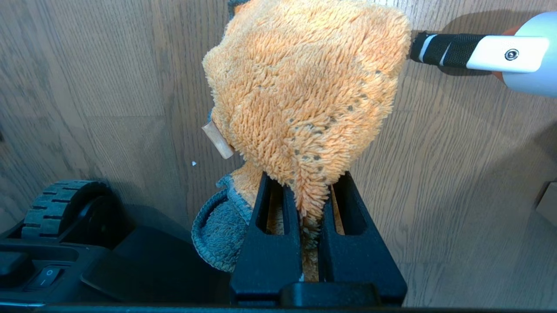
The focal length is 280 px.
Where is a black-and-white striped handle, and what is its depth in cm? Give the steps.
Pixel: (440, 49)
Edges: (447, 66), (449, 34)
Apparent size = sqrt((449 - 447)^2 + (66 - 34)^2) = 32 px
True size: about 3.3 cm
Distance = focal length * true size / apparent size = 280 * 3.3 / 32 = 28.9 cm
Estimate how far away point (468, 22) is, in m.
0.36
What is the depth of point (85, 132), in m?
0.44
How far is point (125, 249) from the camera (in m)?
0.44
